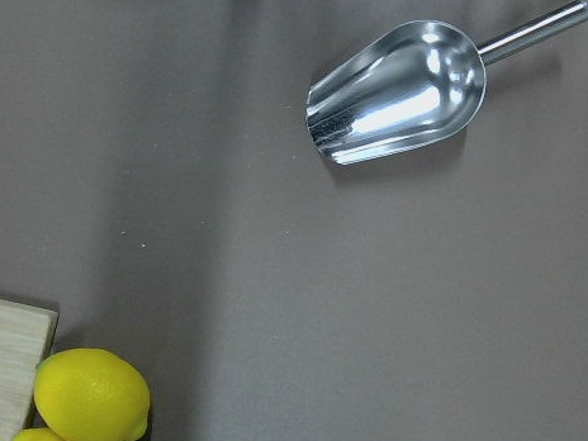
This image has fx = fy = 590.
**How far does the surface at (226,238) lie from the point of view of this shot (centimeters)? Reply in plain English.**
From where the picture was taken, the surface at (226,238) is about 49.5 cm away.

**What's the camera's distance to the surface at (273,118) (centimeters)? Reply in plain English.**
The picture puts the surface at (273,118) at a depth of 49.7 cm.

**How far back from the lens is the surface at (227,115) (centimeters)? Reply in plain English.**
From where the picture was taken, the surface at (227,115) is about 49.7 cm away.

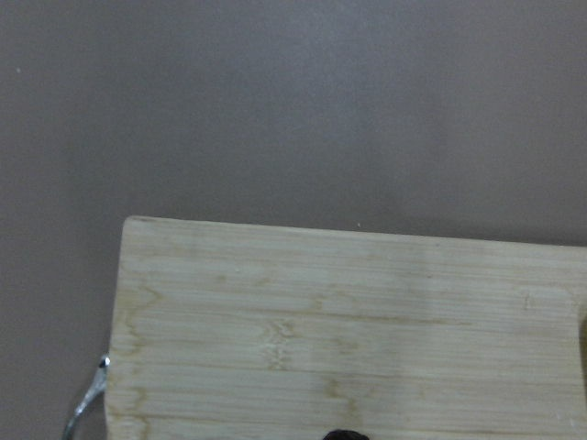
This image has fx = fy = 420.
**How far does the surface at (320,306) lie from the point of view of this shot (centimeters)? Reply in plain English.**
From where the picture was taken, the surface at (320,306) is about 19.4 cm away.

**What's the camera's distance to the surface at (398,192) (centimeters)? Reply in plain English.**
The picture puts the surface at (398,192) at a depth of 21.8 cm.

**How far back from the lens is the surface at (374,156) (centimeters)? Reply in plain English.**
From where the picture was taken, the surface at (374,156) is about 21.9 cm away.

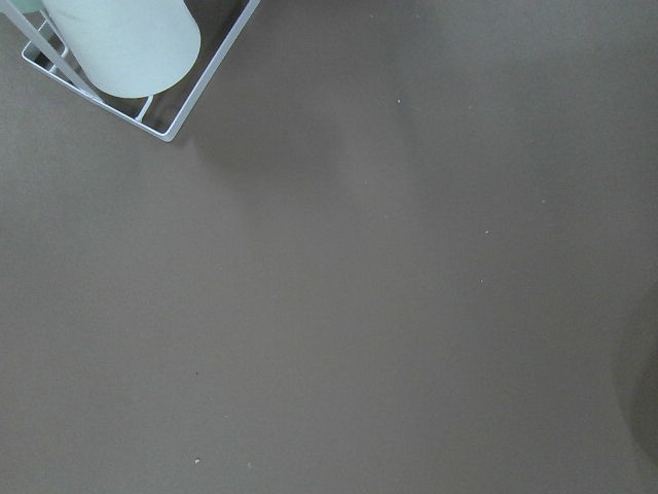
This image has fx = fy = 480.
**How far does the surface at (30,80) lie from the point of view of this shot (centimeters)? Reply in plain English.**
From where the picture was taken, the surface at (30,80) is about 39.5 cm away.

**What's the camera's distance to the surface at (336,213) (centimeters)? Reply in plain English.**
The picture puts the surface at (336,213) at a depth of 38.7 cm.

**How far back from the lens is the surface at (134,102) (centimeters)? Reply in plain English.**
From where the picture was taken, the surface at (134,102) is about 39.1 cm away.

